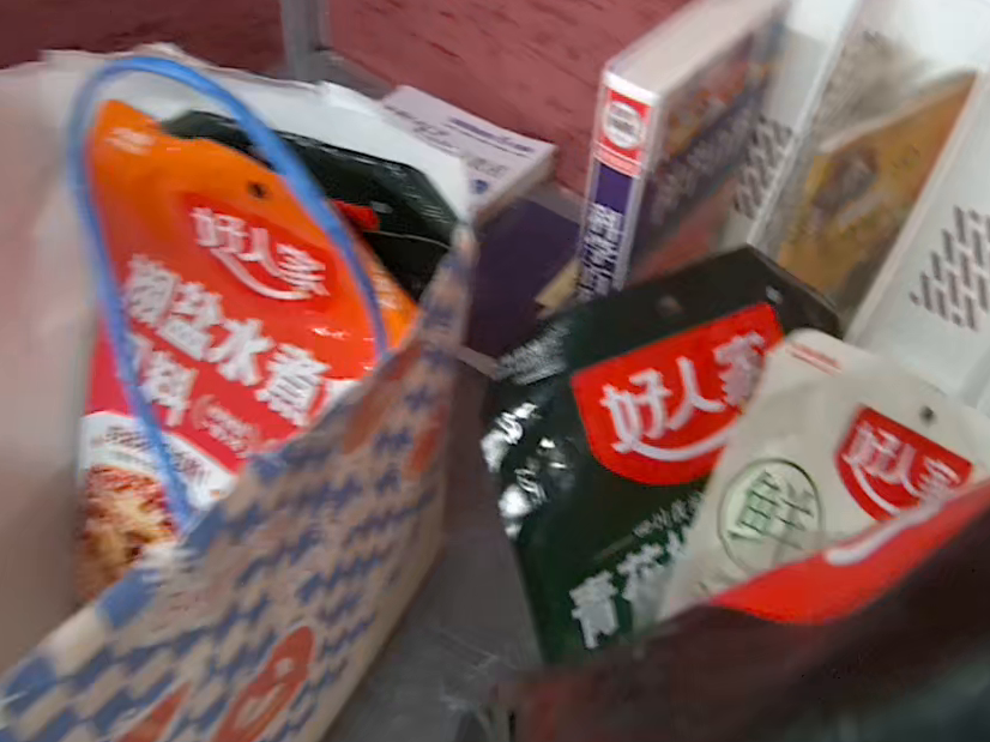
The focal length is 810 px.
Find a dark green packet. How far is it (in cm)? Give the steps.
Position in the image: (616, 396)
Endpoints: (520, 570), (730, 252)
Span in the image = sqrt((730 - 520)^2 + (570 - 252)^2) = 381 px
Actual span: about 15.7 cm
Distance from the camera = focal length * actual span / span in the image = 810 * 15.7 / 381 = 33.4 cm
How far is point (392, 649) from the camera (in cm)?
45.2
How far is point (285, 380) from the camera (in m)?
0.364
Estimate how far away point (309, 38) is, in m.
0.952
